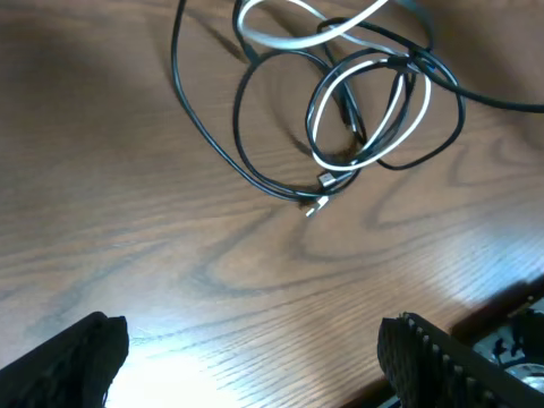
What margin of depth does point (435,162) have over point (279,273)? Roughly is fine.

approx. 11 centimetres

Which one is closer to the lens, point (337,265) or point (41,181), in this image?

point (41,181)

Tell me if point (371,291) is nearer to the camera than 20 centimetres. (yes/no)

no

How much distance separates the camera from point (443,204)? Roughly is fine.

approx. 44 centimetres

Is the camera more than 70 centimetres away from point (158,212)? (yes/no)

no

